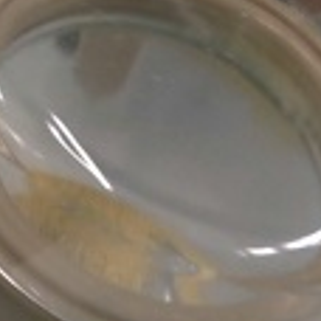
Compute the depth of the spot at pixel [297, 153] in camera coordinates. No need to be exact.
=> 10 cm
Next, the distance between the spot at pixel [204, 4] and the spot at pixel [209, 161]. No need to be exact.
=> 3 cm
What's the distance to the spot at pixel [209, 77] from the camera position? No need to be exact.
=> 11 cm
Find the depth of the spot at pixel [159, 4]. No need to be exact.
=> 11 cm
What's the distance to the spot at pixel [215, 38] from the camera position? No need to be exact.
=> 11 cm
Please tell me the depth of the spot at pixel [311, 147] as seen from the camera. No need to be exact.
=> 10 cm
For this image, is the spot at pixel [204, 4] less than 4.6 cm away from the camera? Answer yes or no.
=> No
